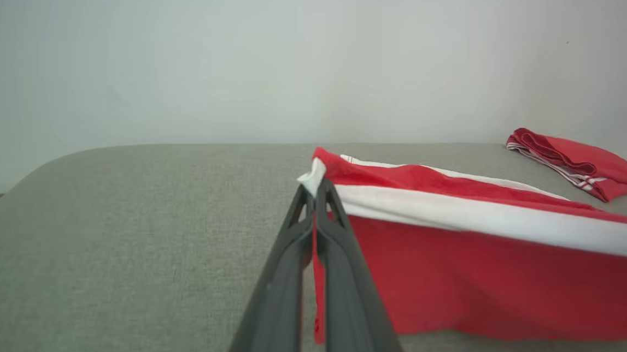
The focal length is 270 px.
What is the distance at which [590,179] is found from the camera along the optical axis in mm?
358

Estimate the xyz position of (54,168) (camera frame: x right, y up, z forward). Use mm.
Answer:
(-315, 9, 305)

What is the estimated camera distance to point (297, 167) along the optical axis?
327 mm

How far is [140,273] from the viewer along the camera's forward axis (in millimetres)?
190

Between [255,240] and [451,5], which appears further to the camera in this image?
[451,5]

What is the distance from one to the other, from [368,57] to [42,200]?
1.672 ft

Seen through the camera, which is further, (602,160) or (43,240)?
(602,160)

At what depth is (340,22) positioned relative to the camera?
0.449m

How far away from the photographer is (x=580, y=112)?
0.674m

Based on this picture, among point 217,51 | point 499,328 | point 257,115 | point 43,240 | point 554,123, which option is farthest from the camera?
point 554,123

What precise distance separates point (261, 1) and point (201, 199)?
33.4 cm

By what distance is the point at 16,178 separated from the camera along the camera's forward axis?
453mm

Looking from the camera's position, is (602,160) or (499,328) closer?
(499,328)

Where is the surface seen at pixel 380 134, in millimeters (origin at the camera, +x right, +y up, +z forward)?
(145, 92, 582)

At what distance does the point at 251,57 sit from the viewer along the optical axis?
17.58 inches

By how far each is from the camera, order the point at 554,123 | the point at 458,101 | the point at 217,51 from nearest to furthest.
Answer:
the point at 217,51 < the point at 458,101 < the point at 554,123

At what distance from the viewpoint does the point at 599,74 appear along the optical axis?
0.624m

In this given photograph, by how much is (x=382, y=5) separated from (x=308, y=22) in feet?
0.432

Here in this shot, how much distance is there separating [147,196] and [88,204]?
5.5 centimetres

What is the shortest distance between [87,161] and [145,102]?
16.6cm

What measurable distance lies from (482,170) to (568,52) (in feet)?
1.566

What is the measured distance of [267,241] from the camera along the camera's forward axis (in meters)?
0.225

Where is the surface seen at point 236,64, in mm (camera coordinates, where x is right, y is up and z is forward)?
(-132, 191, 448)
